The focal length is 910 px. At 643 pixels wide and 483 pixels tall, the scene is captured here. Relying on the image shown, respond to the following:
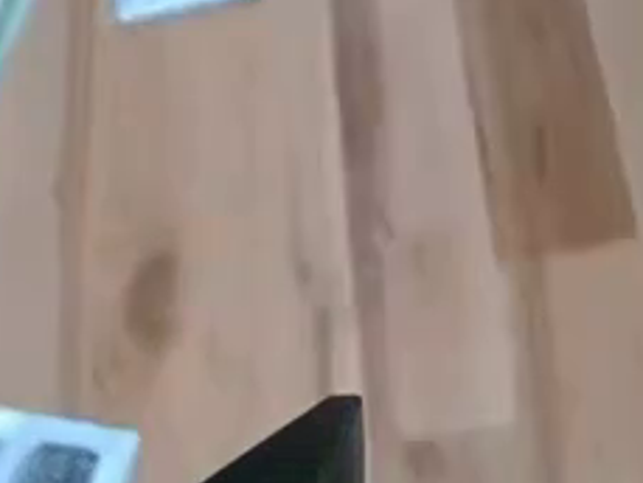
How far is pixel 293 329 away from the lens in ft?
0.92

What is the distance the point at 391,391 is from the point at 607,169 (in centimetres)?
9.5

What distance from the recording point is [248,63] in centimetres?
32.6

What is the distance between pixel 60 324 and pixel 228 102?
0.09m

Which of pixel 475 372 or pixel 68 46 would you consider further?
pixel 68 46

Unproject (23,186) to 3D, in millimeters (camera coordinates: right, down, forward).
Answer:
(-99, -18, 329)

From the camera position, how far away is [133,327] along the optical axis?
295mm

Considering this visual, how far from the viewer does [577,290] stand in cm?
26.0

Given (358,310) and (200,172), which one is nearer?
(358,310)

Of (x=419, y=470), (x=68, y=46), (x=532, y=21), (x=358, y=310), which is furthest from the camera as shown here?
(x=68, y=46)

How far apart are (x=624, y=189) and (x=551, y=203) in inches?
0.90

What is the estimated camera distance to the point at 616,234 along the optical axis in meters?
0.26

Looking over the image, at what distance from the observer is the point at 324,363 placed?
0.27 meters

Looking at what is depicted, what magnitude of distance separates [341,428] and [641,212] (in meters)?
0.20

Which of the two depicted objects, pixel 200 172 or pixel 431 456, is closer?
pixel 431 456

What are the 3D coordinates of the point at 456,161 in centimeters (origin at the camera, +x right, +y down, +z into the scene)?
(4.4, -2.6, 28.8)

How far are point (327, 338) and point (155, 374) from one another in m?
0.05

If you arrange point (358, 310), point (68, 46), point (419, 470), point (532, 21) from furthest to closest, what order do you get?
point (68, 46) > point (532, 21) > point (358, 310) > point (419, 470)

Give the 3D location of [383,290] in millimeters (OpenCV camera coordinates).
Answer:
(20, 15, 277)

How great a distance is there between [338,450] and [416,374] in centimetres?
17.7

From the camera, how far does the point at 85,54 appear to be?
1.137ft

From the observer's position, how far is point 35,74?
349 mm

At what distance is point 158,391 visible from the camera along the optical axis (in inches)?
11.18
